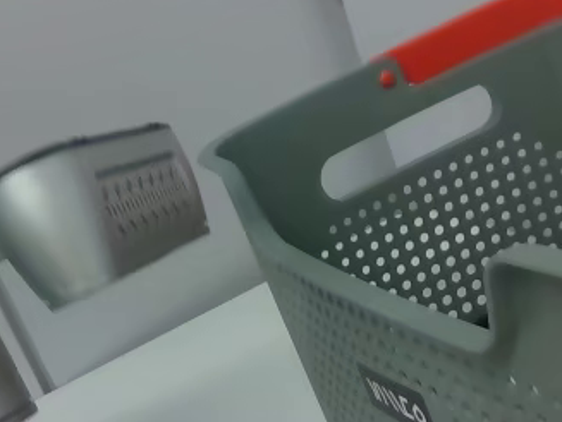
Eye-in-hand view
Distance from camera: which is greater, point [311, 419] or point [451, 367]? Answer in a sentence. Comparing point [451, 367] and point [311, 419], the more distant object is point [311, 419].
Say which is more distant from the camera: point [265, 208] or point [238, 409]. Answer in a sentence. From the camera's viewpoint, the farther of point [265, 208] and point [238, 409] is point [238, 409].
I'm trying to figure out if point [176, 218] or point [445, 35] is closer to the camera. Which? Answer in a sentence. Comparing how far point [176, 218] and point [445, 35] are from the camera, the nearer is point [176, 218].
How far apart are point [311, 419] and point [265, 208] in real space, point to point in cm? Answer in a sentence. The segment joining point [311, 419] and point [265, 208] has a length of 15.1cm.
